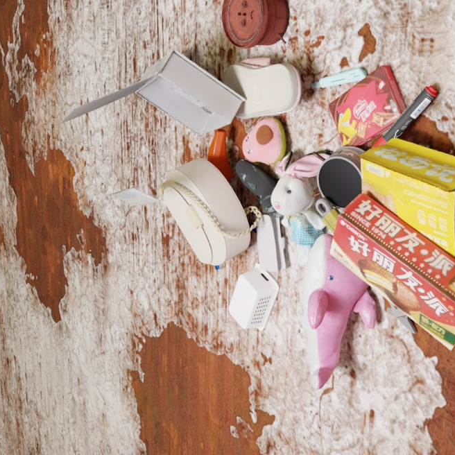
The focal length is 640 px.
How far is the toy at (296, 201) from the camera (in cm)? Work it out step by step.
Edge pixels: (309, 153), (300, 265)
Physical size across the line of sight ≈ 19.8 cm
Size in the image = sqrt((309 - 300)^2 + (265 - 153)^2) = 112 px
Distance = focal length * physical size / size in the image = 640 * 19.8 / 112 = 113.1 cm
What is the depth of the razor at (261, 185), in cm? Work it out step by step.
Edge pixels: (241, 159), (281, 216)
Physical size across the line of sight ≈ 13.3 cm
Size in the image = sqrt((281 - 241)^2 + (216 - 159)^2) = 70 px
Distance = focal length * physical size / size in the image = 640 * 13.3 / 70 = 121.6 cm
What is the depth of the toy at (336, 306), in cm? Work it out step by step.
Edge pixels: (315, 240), (331, 375)
Physical size across the line of sight ≈ 23.2 cm
Size in the image = sqrt((331 - 315)^2 + (375 - 240)^2) = 136 px
Distance = focal length * physical size / size in the image = 640 * 23.2 / 136 = 109.2 cm
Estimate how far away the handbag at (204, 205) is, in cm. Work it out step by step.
Edge pixels: (184, 164), (239, 254)
Physical size across the line of sight ≈ 21.4 cm
Size in the image = sqrt((239 - 184)^2 + (254 - 164)^2) = 105 px
Distance = focal length * physical size / size in the image = 640 * 21.4 / 105 = 130.4 cm
